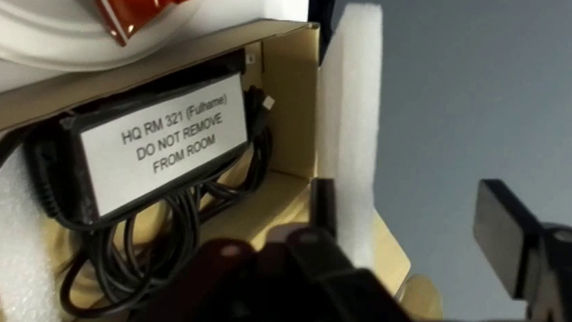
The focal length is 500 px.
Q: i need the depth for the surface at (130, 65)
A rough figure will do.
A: The surface at (130, 65) has a depth from the camera of 23 centimetres.
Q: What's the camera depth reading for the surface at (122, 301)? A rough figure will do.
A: The depth of the surface at (122, 301) is 26 centimetres.
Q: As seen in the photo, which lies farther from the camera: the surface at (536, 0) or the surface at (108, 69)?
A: From the camera's viewpoint, the farther of the surface at (536, 0) and the surface at (108, 69) is the surface at (536, 0).
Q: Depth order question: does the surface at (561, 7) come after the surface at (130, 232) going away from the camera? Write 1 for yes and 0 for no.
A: 1
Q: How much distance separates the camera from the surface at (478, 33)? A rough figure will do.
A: The distance from the camera to the surface at (478, 33) is 135 centimetres.
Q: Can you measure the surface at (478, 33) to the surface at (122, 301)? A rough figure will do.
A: The vector from the surface at (478, 33) to the surface at (122, 301) has a length of 132 centimetres.
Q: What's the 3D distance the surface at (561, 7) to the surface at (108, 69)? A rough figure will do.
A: As the crow flies, the surface at (561, 7) to the surface at (108, 69) is 136 centimetres.
